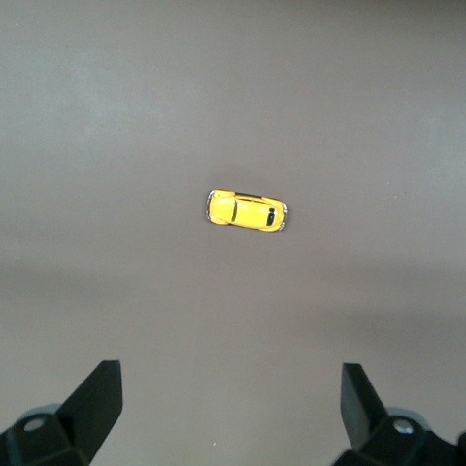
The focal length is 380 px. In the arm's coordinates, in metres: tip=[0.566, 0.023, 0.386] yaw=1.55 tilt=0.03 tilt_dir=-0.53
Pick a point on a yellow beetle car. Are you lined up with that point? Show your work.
Yellow beetle car: at (228, 208)
Where the gripper would land: (254, 237)
Offset right in the picture ~ -0.033 m
Offset up in the picture ~ 0.044 m
Picture right, in the arm's axes = (cos(yaw), sin(yaw)) = (cos(1.55), sin(1.55)) = (0.021, 1.000)
Picture up, in the arm's axes = (-sin(yaw), cos(yaw)) = (-1.000, 0.021)
Move = offset right * picture right + offset up * picture up = -0.033 * (0.021, 1.000) + 0.044 * (-1.000, 0.021) = (-0.045, -0.032) m
Target = tip + move = (0.566, 0.023) + (-0.045, -0.032) = (0.521, -0.009) m
Distance to move = sqrt((-0.045)**2 + (-0.032)**2) = 0.055 m
Lined up (within 0.02 m)? 0.055 >= 0.02, so no
